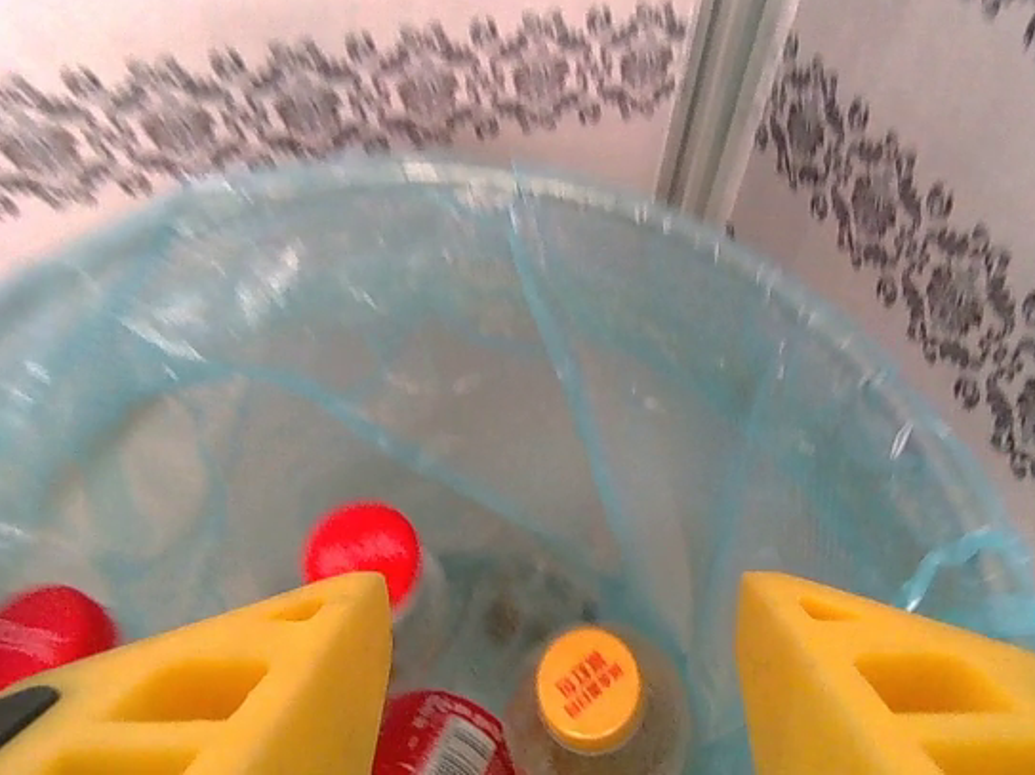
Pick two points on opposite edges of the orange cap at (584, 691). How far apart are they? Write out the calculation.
Real size ≈ 2.9 cm
Edge pixels: (536, 691), (643, 691)
Apparent size = 643 − 536 = 107 px
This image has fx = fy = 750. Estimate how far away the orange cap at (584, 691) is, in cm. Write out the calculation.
Distance from the camera = focal length × real size ÷ apparent size = 750 × 2.9 ÷ 107 = 20.3 cm
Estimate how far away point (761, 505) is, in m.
0.24
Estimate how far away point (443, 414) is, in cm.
27.3
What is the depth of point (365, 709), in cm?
8.3
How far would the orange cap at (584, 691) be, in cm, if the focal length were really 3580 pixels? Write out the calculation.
Distance from the camera = focal length × real size ÷ apparent size = 3580 × 2.9 ÷ 107 = 97.0 cm
